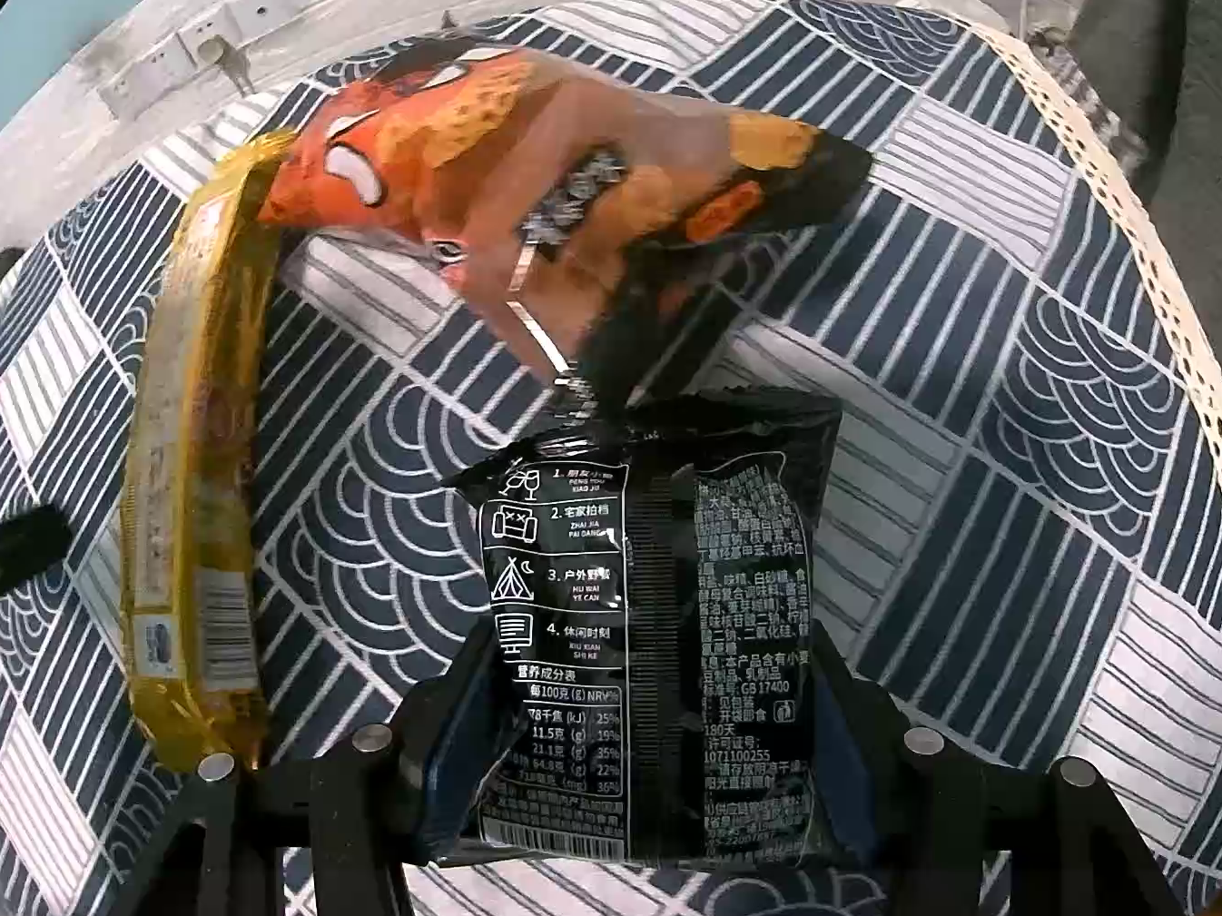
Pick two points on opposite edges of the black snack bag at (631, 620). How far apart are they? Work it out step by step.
Actual size ≈ 5.9 cm
Edge pixels: (492, 613), (811, 631)
Size in pixels = √((811 − 492)² + (631 − 613)²) = 320 px
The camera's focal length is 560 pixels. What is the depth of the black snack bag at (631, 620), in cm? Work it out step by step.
Depth = focal length × actual size / size in pixels = 560 × 5.9 / 320 = 10.3 cm
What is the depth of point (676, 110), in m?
0.096
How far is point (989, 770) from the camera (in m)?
0.069
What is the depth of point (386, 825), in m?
0.060
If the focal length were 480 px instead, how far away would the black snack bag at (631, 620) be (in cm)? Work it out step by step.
Depth = focal length × actual size / size in pixels = 480 × 5.9 / 320 = 8.8 cm
